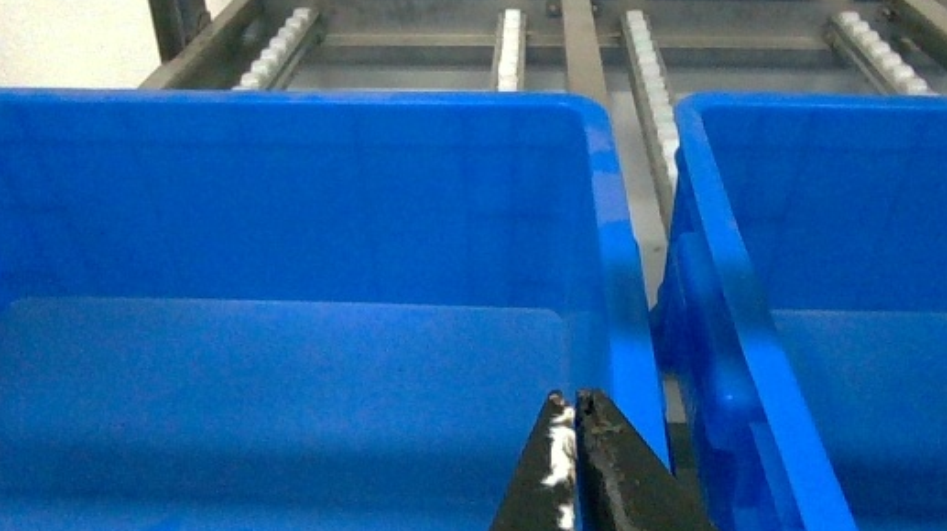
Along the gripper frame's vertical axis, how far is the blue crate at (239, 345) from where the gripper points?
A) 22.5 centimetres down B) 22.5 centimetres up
A) 22.5 centimetres down
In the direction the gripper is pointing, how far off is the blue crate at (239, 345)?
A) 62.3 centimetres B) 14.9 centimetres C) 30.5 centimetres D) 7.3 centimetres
C) 30.5 centimetres
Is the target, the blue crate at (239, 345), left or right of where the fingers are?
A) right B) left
B) left
